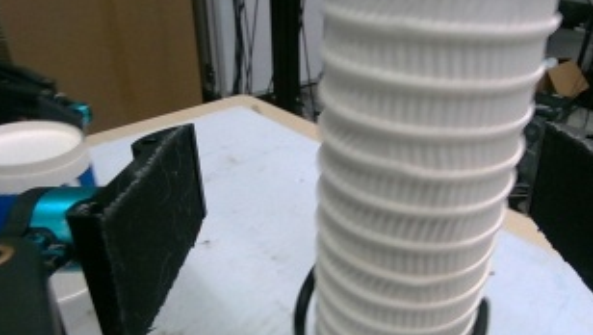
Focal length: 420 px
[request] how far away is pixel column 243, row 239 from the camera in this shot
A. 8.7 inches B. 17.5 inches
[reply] B
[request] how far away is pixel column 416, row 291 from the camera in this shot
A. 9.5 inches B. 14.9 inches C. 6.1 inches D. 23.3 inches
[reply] C
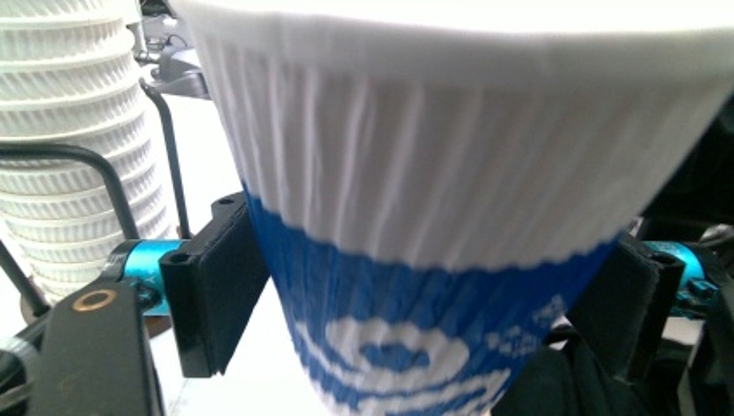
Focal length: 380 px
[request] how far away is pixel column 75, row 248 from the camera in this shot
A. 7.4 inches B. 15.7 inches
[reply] A
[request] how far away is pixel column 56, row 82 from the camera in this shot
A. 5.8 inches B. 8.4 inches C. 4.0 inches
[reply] A
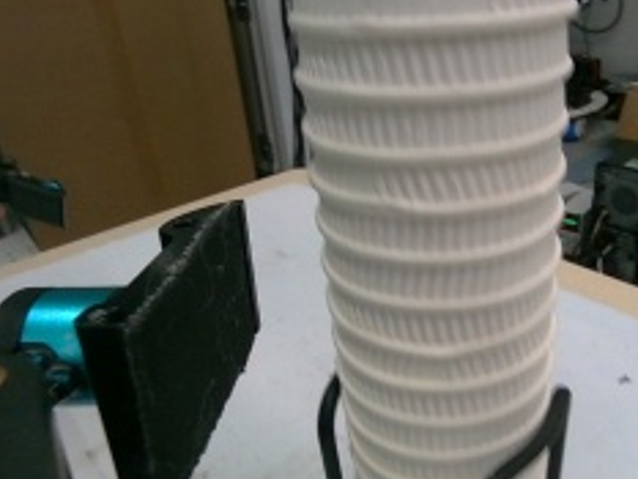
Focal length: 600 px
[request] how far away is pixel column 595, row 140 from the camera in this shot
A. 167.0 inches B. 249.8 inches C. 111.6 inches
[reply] C
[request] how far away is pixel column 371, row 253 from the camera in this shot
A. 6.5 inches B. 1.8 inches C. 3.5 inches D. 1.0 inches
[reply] A
